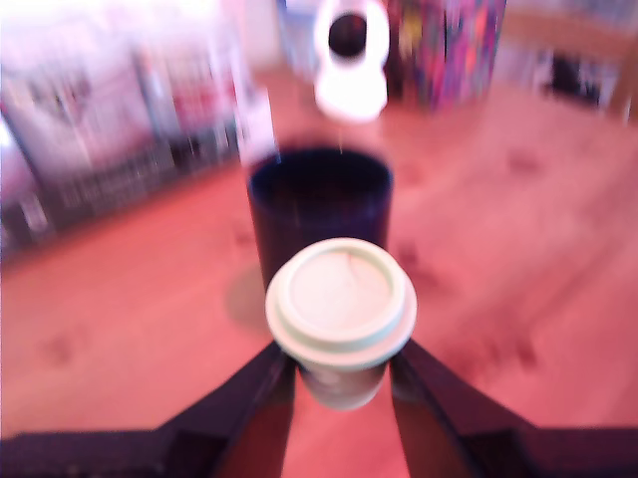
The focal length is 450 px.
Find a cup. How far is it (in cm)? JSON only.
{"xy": [342, 299], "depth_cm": 10.4}
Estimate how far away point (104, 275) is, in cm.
33.2
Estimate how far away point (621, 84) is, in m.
0.665
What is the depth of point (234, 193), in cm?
40.8
